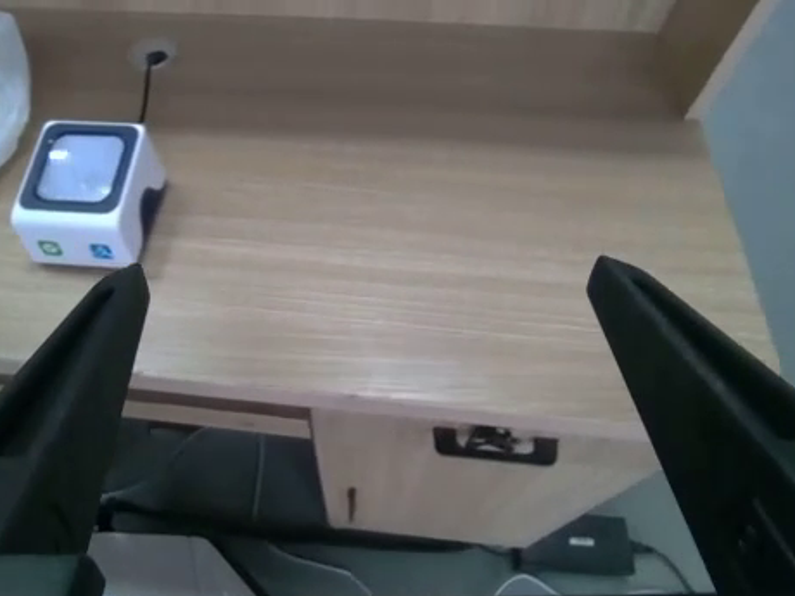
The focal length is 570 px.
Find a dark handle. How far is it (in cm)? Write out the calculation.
Pixel: (493, 446)
Opposite edges: (435, 438), (557, 450)
Span in pixels = sqrt((557 - 435)^2 + (450 - 438)^2) = 123 px
True span: about 10.1 cm
Depth = focal length * true span / span in pixels = 570 * 10.1 / 123 = 46.8 cm
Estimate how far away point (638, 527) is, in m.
1.038
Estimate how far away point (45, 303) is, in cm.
47.1
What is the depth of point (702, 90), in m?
0.541
